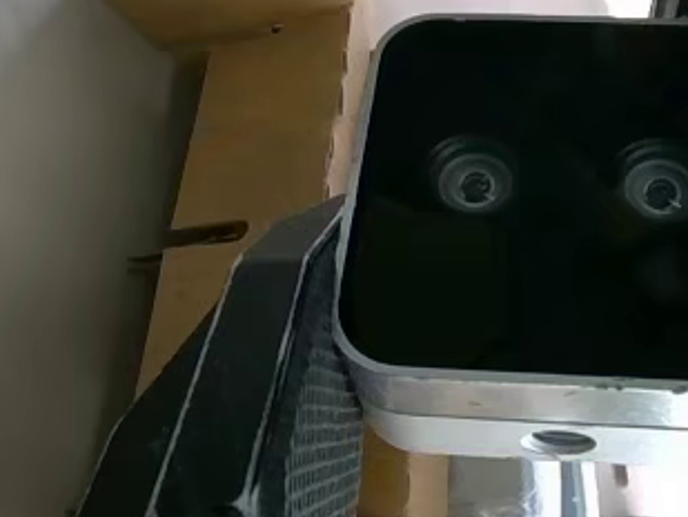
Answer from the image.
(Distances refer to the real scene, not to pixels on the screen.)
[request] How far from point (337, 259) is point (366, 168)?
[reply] Approximately 1.1 cm.
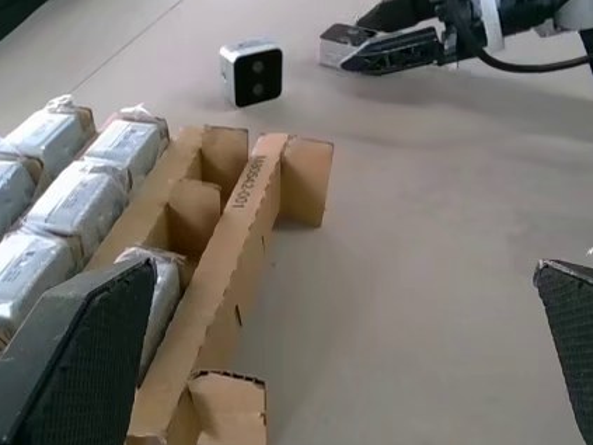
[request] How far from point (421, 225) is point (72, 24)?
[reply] Approximately 36.8 cm.
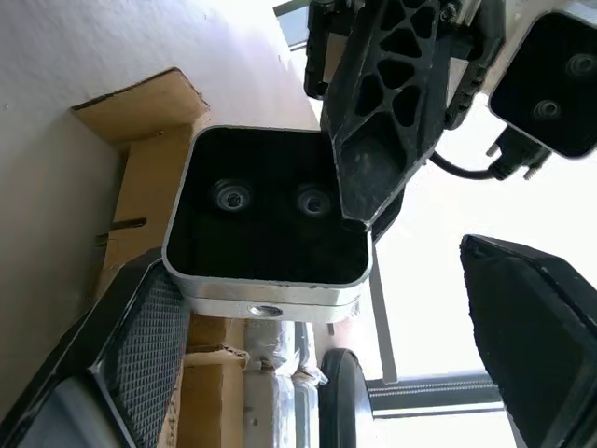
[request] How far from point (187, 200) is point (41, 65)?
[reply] Approximately 9.1 cm.
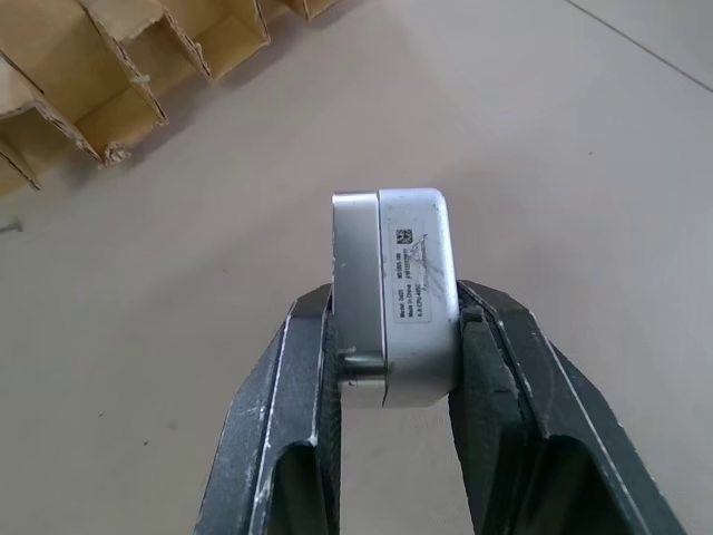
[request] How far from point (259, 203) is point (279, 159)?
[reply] Approximately 1.8 cm.
